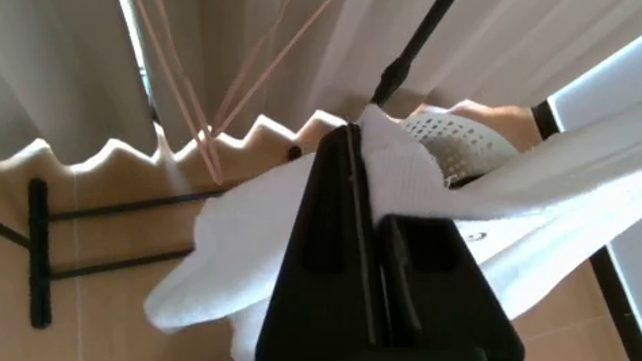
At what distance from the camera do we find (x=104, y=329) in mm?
1209

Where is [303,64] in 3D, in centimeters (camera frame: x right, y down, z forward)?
(-4.5, -29.7, 111.4)

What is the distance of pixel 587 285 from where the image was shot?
1.590 m

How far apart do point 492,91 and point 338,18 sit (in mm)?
868

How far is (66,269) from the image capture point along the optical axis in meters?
1.236

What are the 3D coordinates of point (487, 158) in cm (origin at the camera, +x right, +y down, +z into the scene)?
(51.8, -6.8, 136.6)

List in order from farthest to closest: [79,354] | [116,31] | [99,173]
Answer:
[99,173]
[79,354]
[116,31]

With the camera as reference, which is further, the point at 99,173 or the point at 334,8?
the point at 99,173

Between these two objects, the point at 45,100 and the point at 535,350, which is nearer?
the point at 45,100

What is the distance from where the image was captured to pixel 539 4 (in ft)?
3.469

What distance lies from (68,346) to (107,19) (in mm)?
863

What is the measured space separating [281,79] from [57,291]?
2.749ft

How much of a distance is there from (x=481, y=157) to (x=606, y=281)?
70.9 cm

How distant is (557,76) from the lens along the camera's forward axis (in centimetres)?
152.8

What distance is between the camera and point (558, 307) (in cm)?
153.3

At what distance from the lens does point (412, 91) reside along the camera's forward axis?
1.417 m

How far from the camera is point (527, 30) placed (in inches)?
45.99

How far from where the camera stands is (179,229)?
1.340 meters

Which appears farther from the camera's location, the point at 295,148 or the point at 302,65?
the point at 295,148

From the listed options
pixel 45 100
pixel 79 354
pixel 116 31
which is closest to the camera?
pixel 116 31

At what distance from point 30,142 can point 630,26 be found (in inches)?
69.81

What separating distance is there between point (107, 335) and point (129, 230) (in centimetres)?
28.9

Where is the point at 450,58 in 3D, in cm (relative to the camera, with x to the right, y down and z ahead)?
(37.0, -34.8, 123.8)
